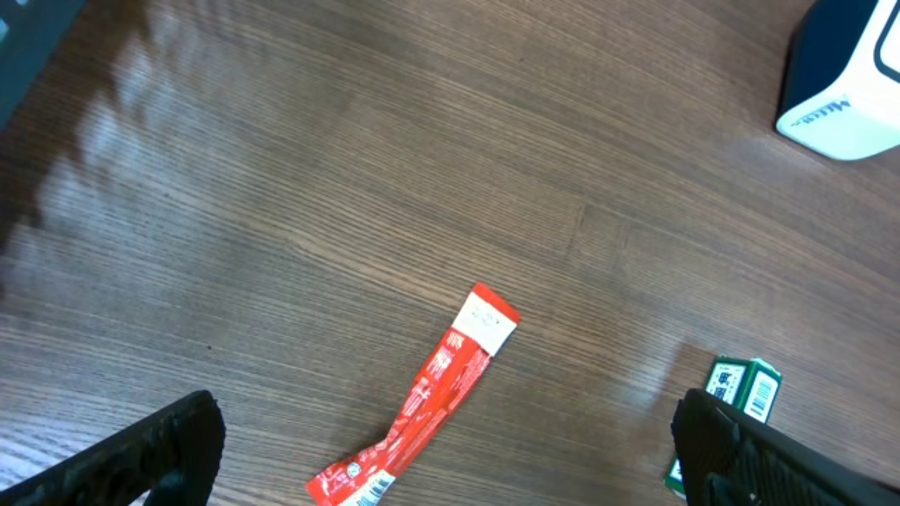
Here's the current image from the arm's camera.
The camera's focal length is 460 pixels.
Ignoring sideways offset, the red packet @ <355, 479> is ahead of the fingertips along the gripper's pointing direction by 0.092 meters.
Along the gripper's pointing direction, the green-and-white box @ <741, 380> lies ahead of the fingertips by 0.153 meters.
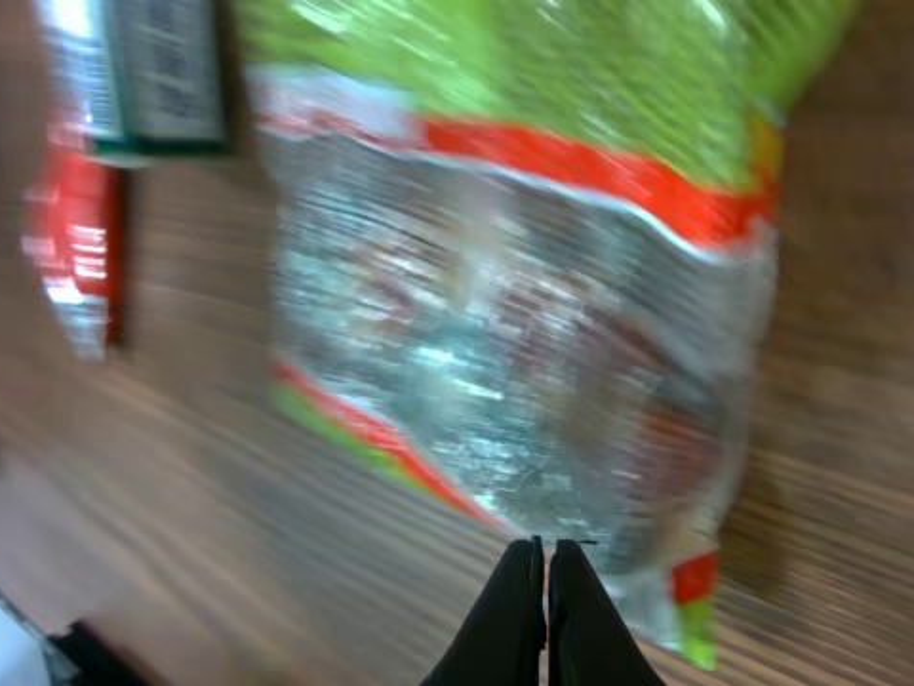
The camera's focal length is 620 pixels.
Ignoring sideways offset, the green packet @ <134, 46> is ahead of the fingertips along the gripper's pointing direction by 0.112 meters.
